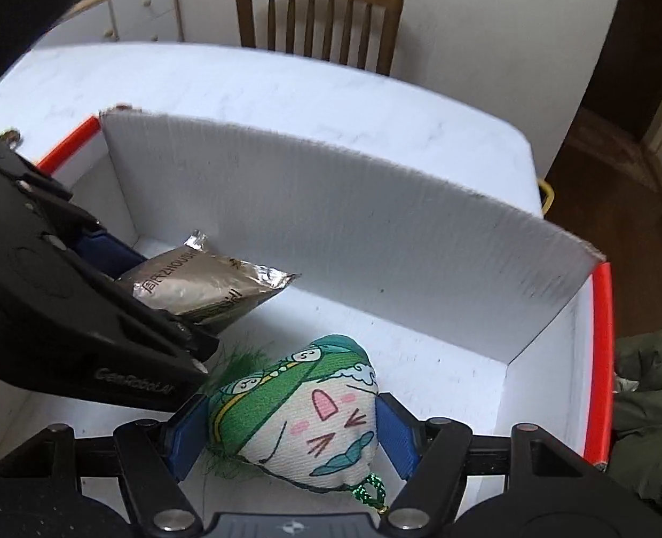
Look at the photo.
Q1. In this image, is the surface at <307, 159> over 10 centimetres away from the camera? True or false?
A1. True

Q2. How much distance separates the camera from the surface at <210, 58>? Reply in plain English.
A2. Somewhere near 47.2 centimetres.

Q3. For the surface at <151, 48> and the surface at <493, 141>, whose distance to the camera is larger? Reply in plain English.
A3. Farther: the surface at <151, 48>

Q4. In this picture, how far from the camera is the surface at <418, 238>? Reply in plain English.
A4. 19.1 centimetres from the camera.

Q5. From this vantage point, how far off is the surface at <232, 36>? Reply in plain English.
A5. That's 112.7 centimetres.

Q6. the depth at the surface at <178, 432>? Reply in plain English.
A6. Close to 9.8 centimetres.

